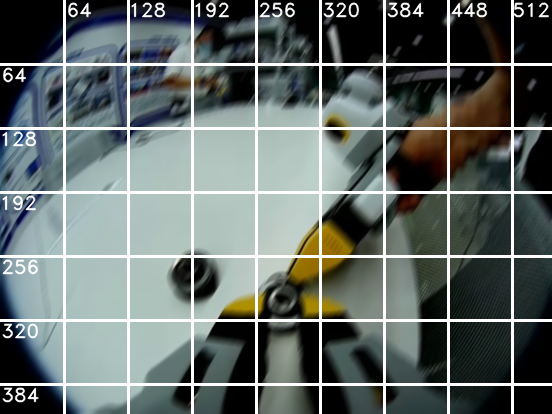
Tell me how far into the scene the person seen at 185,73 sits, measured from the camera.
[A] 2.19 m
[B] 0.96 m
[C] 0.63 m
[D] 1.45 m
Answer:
B
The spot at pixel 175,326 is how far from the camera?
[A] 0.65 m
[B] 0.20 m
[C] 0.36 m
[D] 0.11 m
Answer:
D
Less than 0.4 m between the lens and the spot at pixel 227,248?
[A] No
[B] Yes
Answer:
B
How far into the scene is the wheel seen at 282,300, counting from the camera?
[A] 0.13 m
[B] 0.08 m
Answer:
A
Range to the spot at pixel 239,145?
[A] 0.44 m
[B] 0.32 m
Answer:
A
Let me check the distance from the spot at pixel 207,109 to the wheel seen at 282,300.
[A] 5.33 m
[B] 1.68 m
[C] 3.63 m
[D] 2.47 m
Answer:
B
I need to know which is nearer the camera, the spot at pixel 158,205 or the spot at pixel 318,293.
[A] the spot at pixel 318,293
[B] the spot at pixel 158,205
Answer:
A
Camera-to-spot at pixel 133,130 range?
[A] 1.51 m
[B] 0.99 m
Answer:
A
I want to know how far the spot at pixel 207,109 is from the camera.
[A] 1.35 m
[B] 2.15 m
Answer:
A
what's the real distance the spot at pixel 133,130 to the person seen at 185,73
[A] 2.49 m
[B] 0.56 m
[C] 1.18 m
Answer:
C
